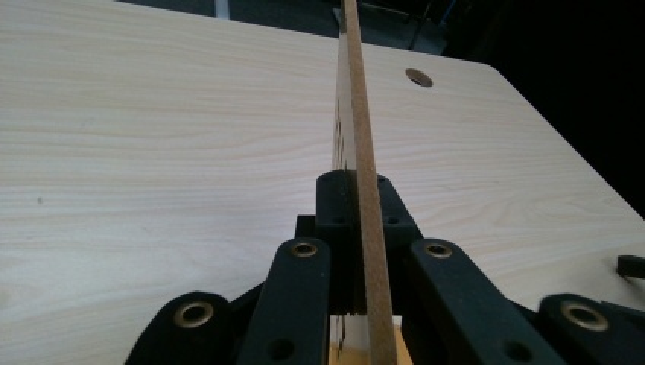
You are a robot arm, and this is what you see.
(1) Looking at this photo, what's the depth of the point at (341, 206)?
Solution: The camera is 9.1 centimetres from the point at (341, 206).
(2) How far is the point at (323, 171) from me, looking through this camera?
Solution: 33.2 centimetres.
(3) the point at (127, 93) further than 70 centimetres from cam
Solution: No.
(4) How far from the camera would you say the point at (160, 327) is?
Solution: Around 5.5 centimetres.
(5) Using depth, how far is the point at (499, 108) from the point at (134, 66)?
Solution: Somewhere around 54.6 centimetres.
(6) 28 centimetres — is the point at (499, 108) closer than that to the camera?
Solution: No.
